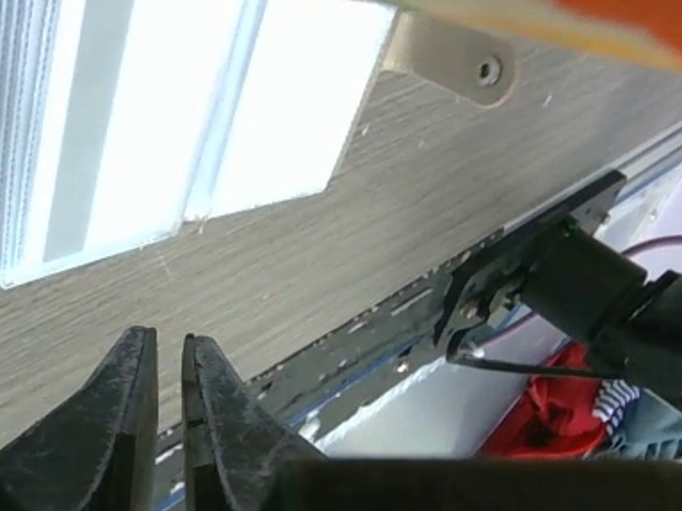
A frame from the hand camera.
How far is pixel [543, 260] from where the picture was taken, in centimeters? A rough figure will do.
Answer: ~54 cm
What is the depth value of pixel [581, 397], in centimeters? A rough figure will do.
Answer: ~80 cm
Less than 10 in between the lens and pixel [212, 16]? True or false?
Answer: True
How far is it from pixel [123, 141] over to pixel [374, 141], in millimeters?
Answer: ~141 mm
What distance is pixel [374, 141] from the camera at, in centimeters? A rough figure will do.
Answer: ~31 cm
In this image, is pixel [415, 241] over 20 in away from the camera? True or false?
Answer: False
